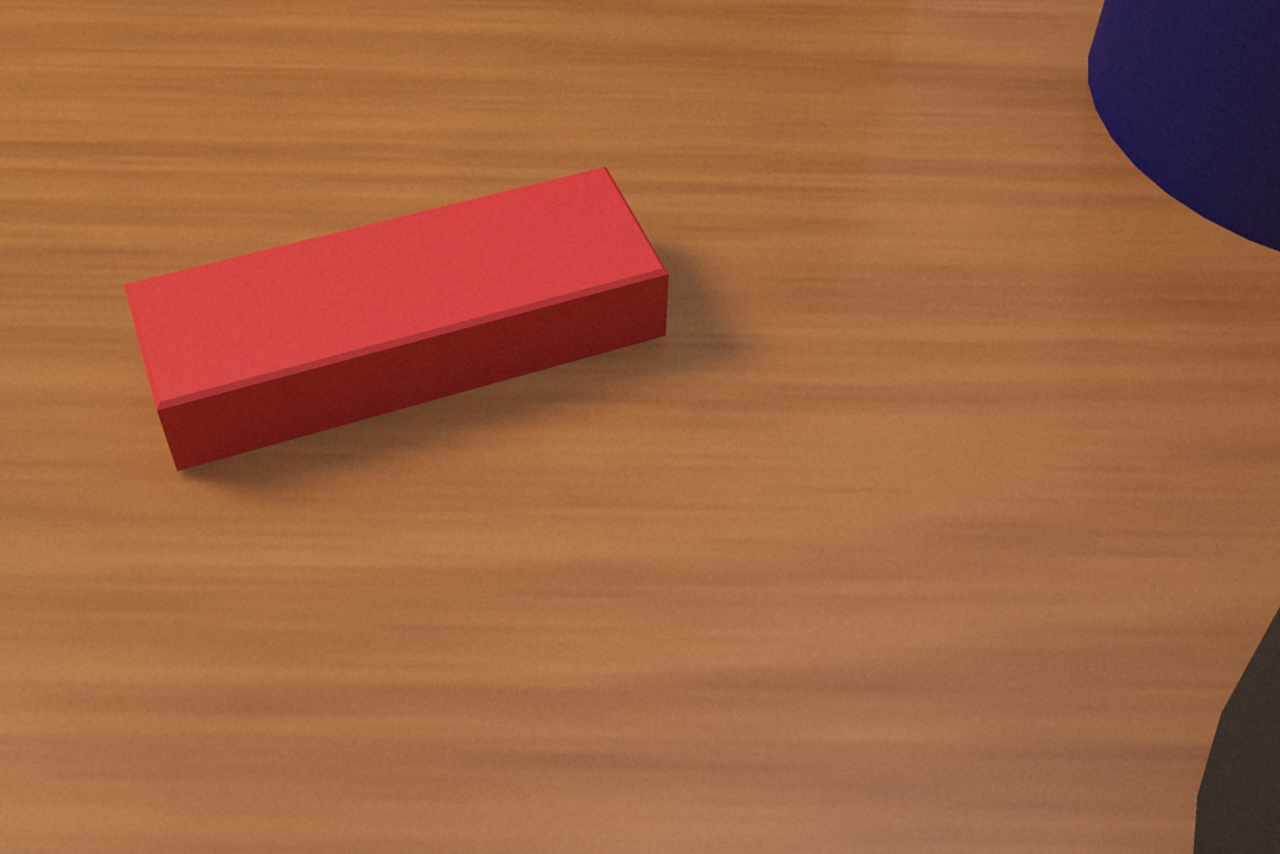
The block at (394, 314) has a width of 1.3 inches.
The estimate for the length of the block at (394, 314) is 3.3 inches.
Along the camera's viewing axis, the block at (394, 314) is 9.6 inches out.
